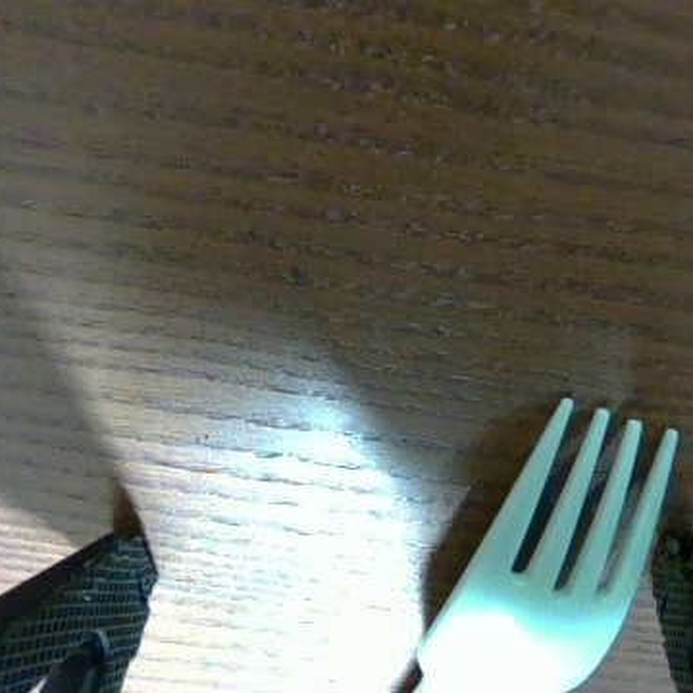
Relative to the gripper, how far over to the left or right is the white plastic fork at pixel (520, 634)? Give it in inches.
right by 0.7 in
